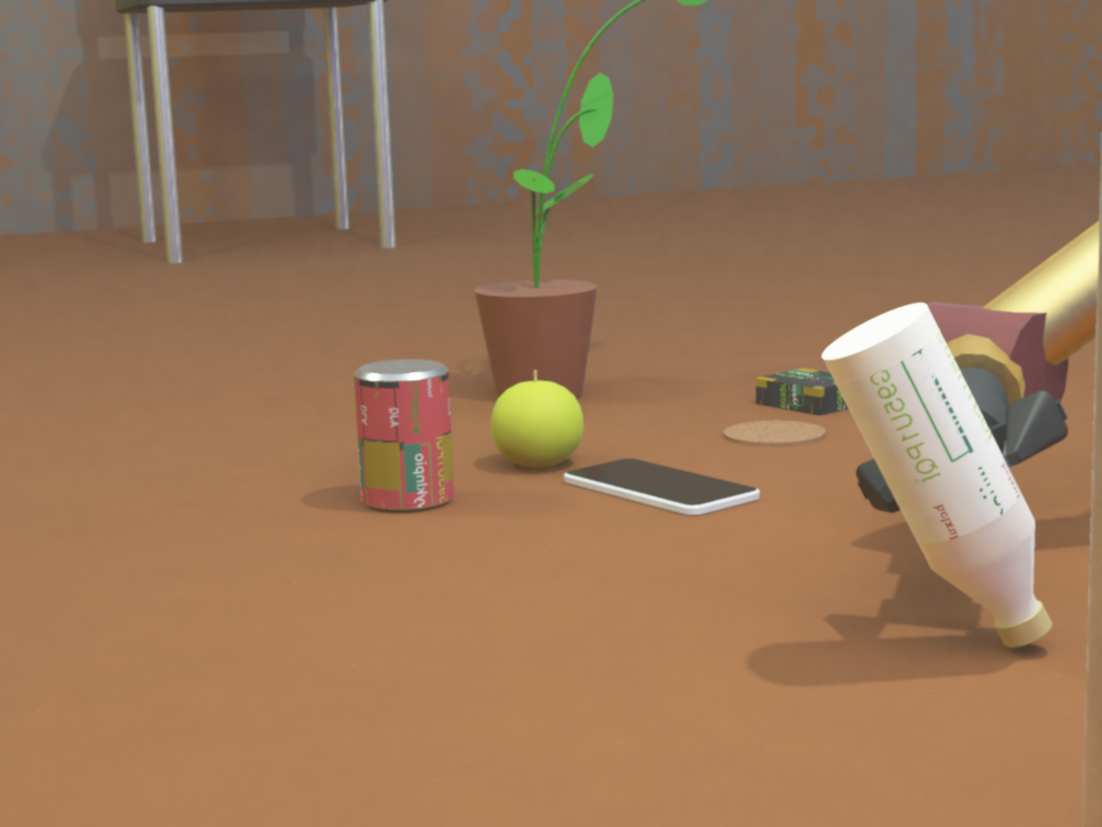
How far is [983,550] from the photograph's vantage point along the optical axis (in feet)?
3.290

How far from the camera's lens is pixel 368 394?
1.386 meters

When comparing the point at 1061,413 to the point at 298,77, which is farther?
the point at 298,77

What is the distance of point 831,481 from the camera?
1454 mm

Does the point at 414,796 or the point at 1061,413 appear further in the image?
the point at 1061,413

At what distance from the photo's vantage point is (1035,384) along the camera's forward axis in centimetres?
119.8

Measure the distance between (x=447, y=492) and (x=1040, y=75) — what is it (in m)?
3.382

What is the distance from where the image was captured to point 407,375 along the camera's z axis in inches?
54.27

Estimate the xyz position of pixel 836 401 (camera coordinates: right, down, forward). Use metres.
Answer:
(0.272, -0.012, 1.712)

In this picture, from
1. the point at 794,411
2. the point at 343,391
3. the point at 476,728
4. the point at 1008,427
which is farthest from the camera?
the point at 343,391

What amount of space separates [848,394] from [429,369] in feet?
1.532

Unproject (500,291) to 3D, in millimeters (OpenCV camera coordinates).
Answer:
(-50, -122, 1795)

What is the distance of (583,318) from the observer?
5.860 feet

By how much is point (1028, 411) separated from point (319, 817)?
470 millimetres

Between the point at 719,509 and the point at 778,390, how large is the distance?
1.263ft

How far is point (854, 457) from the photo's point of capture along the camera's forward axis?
5.028ft

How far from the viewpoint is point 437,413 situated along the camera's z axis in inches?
54.89
